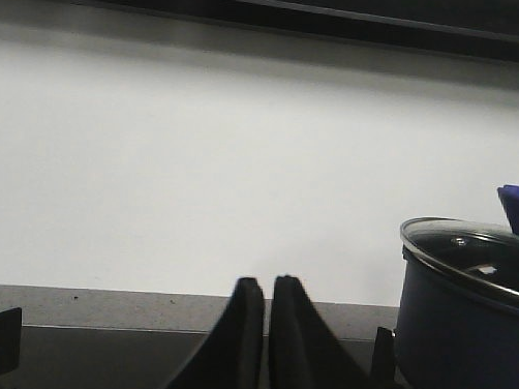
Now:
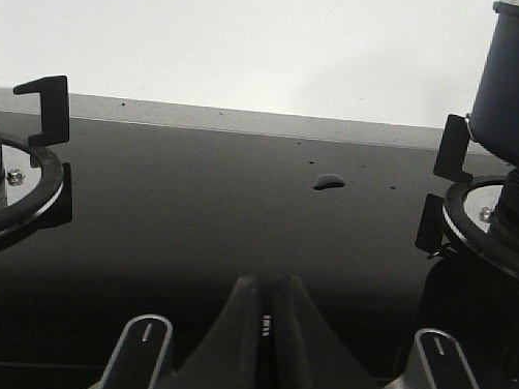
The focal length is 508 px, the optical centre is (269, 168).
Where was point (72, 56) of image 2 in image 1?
[31, 250]
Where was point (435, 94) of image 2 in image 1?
[373, 274]
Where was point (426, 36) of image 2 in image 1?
[360, 224]
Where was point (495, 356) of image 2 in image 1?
out of view
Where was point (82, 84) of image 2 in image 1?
[37, 275]
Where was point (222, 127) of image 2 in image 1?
[173, 322]
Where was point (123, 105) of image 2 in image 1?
[76, 298]
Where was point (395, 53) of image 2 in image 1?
[334, 239]
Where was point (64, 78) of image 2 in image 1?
[18, 311]
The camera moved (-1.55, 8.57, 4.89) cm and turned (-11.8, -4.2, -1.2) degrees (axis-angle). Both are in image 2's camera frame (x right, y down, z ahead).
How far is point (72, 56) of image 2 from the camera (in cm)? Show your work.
In image 1: (31, 250)
Lens distortion: small
With the camera's turn undone = (31, 250) rotated by (11.8, 4.2, 1.2) degrees = (77, 139)
Disparity in y = 139 - 56 = 83 px
Pixels from centre = 139 - 168 = -29 px
Depth = (focal length * move down - pixels from centre * move ahead) / disparity = (508 * 8.57 - (-29) * 4.89) / 83 = (4353.56 - (-141.81)) / 83 = 4495.37 / 83 = 54.2 cm
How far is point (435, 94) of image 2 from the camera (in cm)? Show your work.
In image 1: (373, 274)
Lens distortion: small
With the camera's turn undone = (373, 274) rotated by (11.8, 4.2, 1.2) degrees = (409, 171)
Disparity in y = 171 - 94 = 77 px
Pixels from centre = 171 - 168 = 3 px
Depth = (focal length * move down - pixels from centre * move ahead) / disparity = (508 * 8.57 - 3 * 4.89) / 77 = (4353.56 - 14.67) / 77 = 4338.89 / 77 = 56.3 cm
